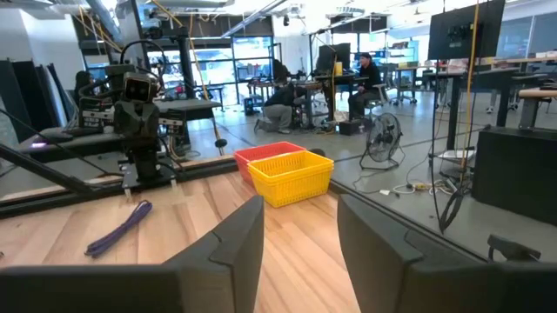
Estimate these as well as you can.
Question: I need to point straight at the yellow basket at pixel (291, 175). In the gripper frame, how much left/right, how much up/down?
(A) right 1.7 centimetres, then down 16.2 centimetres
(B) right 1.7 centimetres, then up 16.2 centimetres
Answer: A

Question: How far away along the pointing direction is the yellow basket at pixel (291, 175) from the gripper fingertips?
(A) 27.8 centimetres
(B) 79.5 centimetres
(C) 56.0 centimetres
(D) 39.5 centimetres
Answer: D

